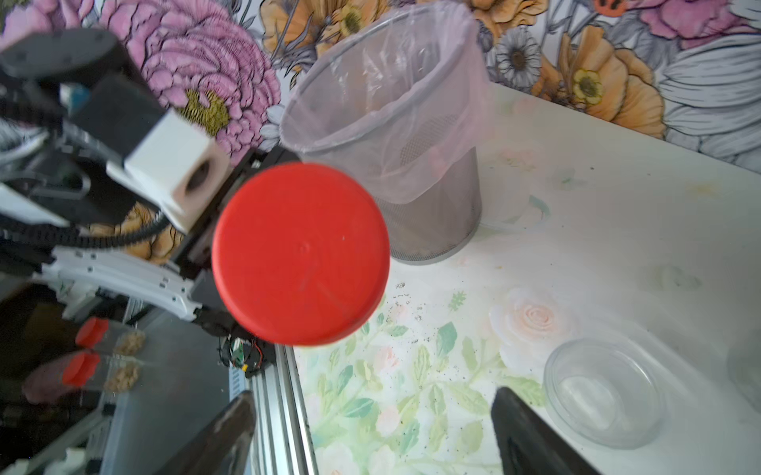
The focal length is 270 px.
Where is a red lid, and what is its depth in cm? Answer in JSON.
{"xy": [299, 251], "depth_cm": 9.0}
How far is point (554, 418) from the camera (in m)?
0.310
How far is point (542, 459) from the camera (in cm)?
6.7
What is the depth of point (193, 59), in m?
0.524
